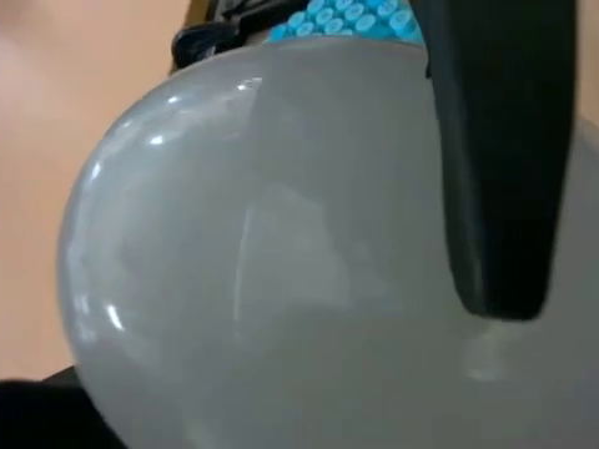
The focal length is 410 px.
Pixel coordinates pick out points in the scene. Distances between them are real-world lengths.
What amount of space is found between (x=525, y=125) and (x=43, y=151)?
0.59m

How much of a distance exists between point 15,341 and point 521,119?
0.44 meters

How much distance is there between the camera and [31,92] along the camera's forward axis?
625 mm

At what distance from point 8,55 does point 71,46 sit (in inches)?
8.45

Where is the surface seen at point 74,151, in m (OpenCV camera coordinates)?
(-0.259, -0.084, 0.482)

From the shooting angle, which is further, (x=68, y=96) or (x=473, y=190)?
(x=68, y=96)

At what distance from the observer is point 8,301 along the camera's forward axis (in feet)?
1.32

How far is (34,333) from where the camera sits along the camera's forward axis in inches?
14.18

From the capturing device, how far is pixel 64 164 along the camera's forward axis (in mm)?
478

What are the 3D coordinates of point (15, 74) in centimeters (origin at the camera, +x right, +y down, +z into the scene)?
(-46.8, -24.8, 69.5)

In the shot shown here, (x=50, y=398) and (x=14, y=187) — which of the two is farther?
(x=14, y=187)

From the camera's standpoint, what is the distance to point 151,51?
507mm

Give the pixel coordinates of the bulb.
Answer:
[296,250]

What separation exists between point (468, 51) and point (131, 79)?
1.733 ft

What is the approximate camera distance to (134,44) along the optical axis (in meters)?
0.54

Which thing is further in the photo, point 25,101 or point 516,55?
point 25,101

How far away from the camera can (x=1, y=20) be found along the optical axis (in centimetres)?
87.5

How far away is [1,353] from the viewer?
14.50 inches
